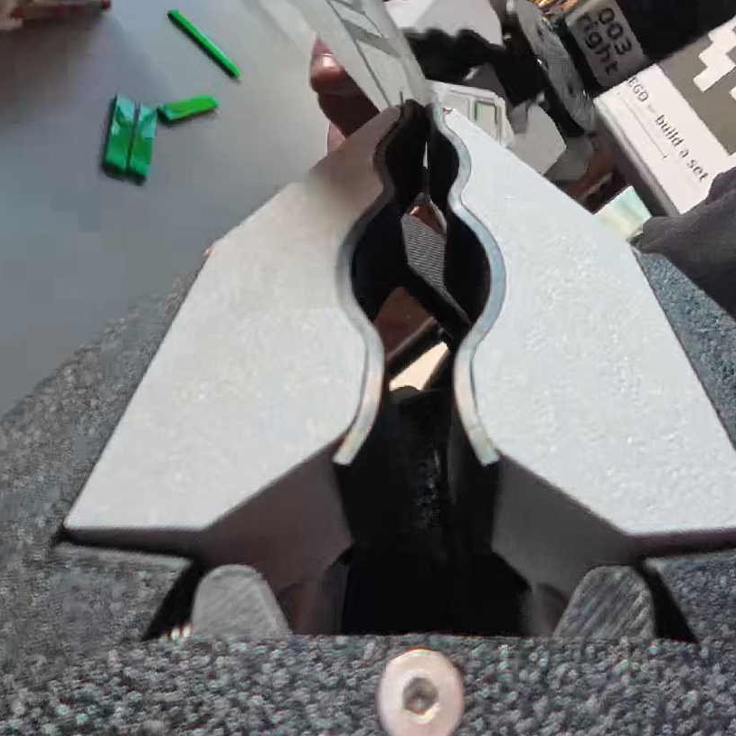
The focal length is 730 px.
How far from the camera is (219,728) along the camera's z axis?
56mm

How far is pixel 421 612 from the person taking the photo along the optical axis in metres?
0.263

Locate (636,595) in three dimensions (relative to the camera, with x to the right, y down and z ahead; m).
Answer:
(0.022, 0.017, 0.063)

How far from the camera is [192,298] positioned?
0.092 meters

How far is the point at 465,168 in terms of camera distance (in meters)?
0.110

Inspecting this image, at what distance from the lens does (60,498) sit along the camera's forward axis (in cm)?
7.4

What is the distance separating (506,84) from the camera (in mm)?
299

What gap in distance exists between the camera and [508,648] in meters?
0.058

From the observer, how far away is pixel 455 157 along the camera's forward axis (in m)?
0.114

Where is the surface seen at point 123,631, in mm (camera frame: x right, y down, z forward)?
(-18, 19, 65)

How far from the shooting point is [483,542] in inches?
3.32

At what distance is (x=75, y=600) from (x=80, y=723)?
0.039ft

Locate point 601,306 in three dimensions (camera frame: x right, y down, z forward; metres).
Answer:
(0.029, -0.008, 0.087)
